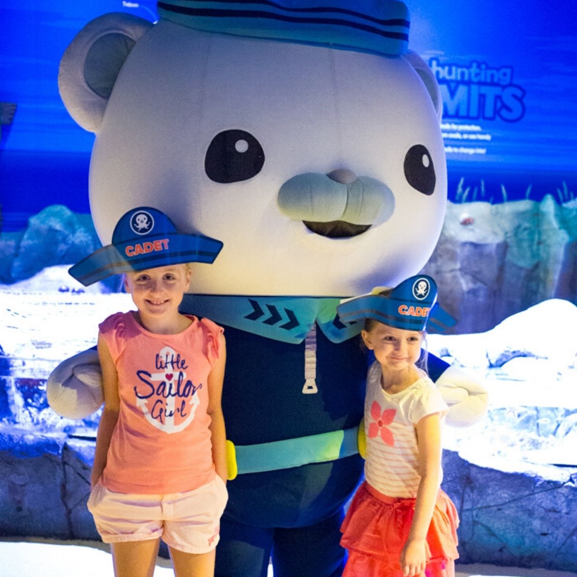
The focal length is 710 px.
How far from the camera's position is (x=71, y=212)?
11.7 feet

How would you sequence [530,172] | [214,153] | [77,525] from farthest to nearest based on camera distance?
[530,172] > [77,525] > [214,153]

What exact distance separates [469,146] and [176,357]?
8.75 feet

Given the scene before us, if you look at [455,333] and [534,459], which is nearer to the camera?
[534,459]

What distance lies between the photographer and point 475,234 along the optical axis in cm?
452

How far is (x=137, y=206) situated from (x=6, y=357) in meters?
2.02

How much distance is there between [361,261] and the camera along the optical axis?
1994mm

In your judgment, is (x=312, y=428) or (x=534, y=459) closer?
(x=312, y=428)

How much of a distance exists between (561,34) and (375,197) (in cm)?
265

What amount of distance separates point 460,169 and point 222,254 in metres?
2.39

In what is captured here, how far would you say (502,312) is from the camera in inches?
170

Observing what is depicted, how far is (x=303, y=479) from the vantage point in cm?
199

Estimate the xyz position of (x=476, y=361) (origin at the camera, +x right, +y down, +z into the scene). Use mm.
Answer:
(1065, 415, 4037)

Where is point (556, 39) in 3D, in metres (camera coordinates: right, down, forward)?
(1.46, -1.36, 3.87)

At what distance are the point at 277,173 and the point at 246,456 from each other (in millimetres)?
773

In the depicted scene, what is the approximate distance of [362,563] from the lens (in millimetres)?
1945

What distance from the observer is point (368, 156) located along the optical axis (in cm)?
195

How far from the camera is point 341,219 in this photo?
72.8 inches

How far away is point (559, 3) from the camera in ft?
12.5

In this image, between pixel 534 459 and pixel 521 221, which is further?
pixel 521 221

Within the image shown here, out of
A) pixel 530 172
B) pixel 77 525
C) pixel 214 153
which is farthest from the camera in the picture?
pixel 530 172

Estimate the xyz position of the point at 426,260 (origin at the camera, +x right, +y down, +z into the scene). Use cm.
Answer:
(44, -9, 228)

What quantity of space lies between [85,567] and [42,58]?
240 cm
